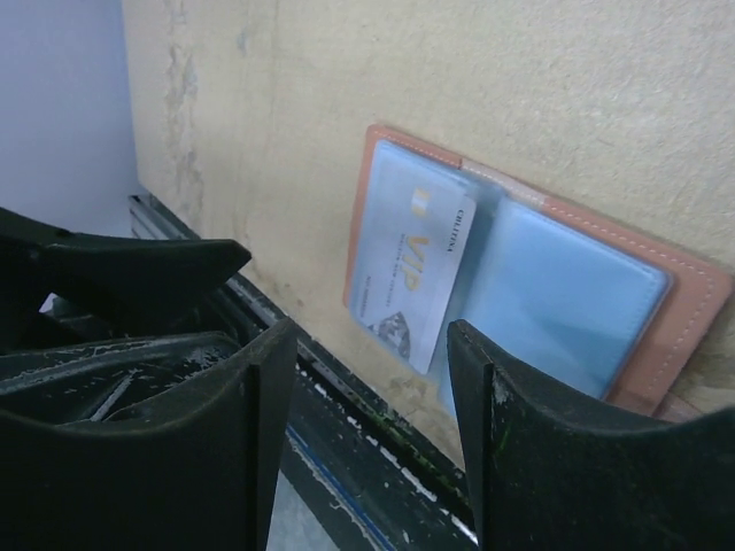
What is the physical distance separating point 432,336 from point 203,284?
0.110m

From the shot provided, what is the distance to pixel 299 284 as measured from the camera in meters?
0.310

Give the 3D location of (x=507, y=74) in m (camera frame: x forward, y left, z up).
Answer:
(0.162, -0.048, 0.075)

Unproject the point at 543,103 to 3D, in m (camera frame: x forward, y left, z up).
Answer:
(0.153, -0.057, 0.061)

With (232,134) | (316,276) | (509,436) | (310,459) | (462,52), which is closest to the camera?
(509,436)

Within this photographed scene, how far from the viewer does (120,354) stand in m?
0.145

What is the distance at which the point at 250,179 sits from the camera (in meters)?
0.339

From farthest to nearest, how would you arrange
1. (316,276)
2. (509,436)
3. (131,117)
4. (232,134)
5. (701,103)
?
1. (131,117)
2. (232,134)
3. (316,276)
4. (701,103)
5. (509,436)

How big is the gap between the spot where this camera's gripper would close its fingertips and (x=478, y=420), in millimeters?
51

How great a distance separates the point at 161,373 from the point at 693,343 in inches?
6.55

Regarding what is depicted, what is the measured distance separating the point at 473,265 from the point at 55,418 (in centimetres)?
15.6

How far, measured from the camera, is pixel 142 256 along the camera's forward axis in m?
0.200

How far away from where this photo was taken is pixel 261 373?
10.3cm

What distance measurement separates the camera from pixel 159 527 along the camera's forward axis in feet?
0.206

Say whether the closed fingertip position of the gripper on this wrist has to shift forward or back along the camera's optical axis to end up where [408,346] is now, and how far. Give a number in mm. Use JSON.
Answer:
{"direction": "forward", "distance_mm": 61}

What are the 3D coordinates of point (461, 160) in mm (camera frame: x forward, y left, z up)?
(183, -35, 49)

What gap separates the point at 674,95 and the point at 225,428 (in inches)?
5.56

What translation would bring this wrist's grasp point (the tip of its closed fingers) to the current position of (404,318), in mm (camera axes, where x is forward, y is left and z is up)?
(59, -15, -1)

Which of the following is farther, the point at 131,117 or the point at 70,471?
the point at 131,117

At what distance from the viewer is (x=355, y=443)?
0.283m

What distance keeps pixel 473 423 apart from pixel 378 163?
0.129 m

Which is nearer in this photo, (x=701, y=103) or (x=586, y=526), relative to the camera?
(x=586, y=526)

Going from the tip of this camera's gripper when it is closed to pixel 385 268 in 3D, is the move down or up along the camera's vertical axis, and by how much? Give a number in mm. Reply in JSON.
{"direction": "up", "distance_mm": 22}

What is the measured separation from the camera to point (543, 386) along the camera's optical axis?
90 mm

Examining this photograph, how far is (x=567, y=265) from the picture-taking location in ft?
0.471

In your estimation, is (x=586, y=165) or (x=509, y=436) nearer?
(x=509, y=436)

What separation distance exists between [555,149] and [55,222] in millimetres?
655
